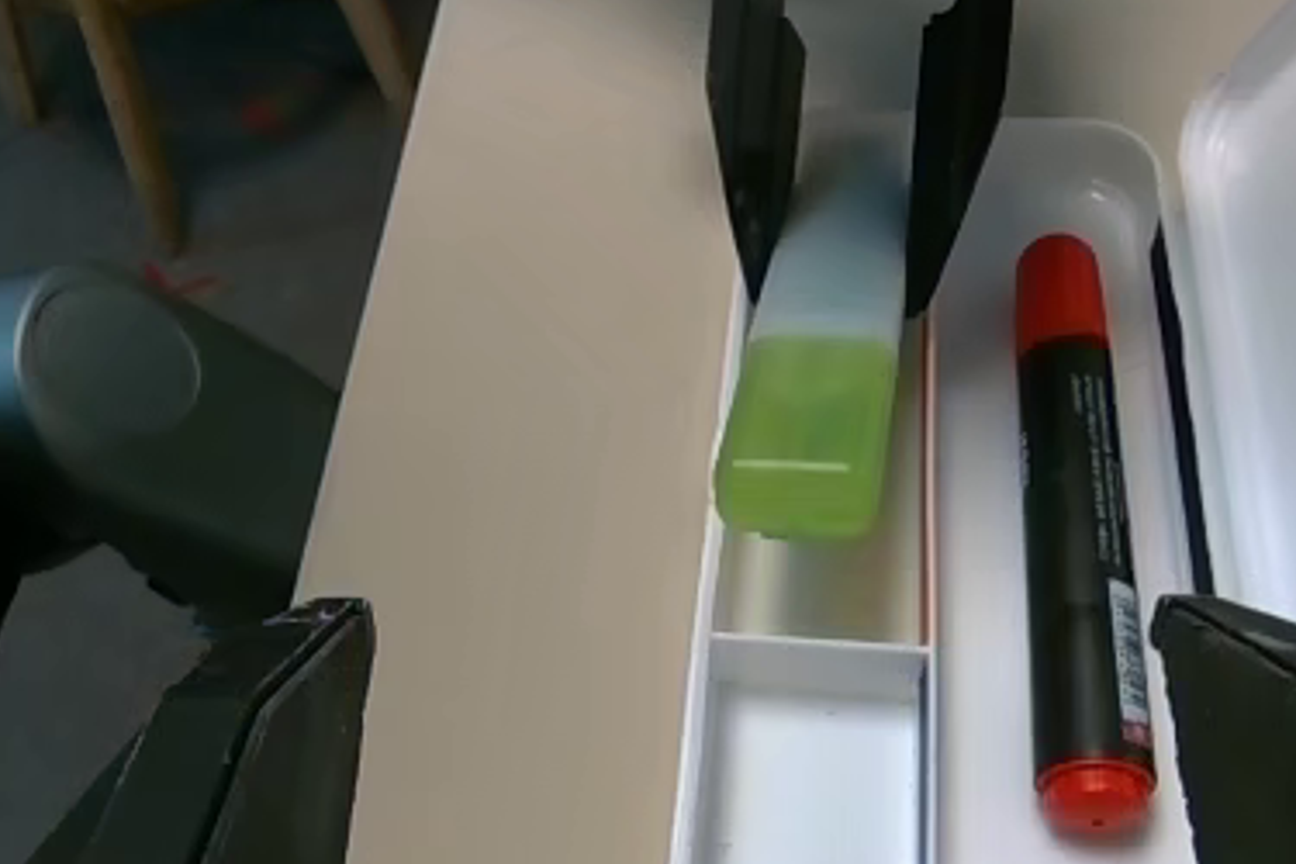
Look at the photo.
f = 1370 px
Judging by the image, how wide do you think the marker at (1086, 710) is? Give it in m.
about 0.016 m
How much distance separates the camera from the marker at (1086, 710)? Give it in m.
about 0.212 m
